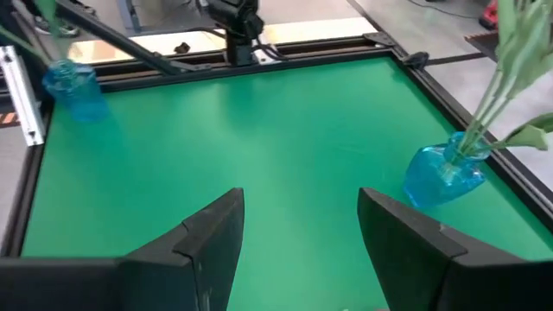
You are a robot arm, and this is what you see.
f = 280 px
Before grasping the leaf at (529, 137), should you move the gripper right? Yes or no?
yes
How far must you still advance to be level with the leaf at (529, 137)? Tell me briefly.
About 12.3 centimetres, forward only.
